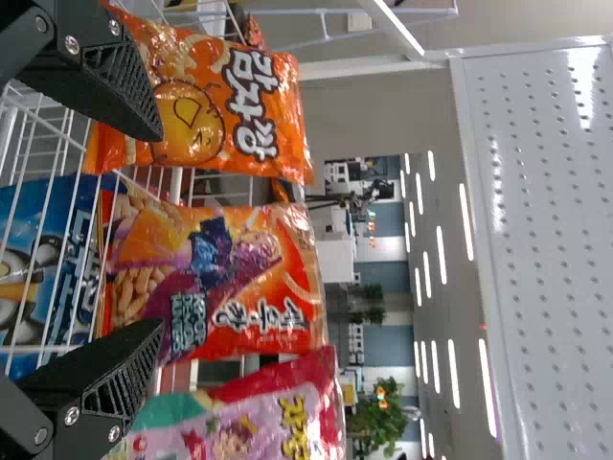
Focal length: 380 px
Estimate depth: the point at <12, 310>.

35.3 centimeters

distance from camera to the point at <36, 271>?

36.7 centimeters

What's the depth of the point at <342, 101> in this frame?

191.3 centimeters

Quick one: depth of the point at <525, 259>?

37.5 centimeters

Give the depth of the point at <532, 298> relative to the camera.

36.3 centimeters

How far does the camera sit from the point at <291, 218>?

41.6 centimeters

